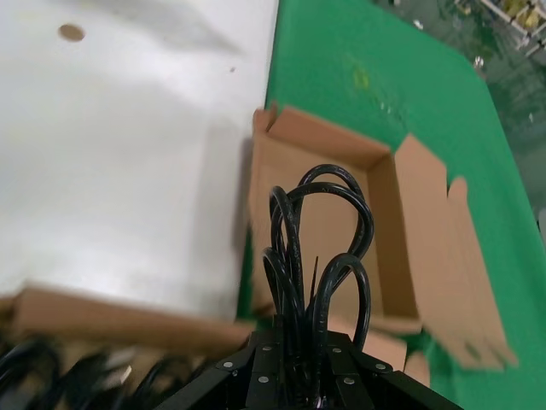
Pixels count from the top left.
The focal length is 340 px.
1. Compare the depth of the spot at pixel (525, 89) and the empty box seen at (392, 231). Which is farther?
My answer is the spot at pixel (525, 89).
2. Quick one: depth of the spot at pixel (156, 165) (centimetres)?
I'd estimate 37.0 centimetres.
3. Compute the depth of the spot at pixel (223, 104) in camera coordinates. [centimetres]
About 45.0 centimetres.
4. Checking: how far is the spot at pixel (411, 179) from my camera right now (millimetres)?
482 millimetres.
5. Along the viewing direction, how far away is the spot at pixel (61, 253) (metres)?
0.294 metres.
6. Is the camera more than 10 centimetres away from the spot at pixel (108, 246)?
yes
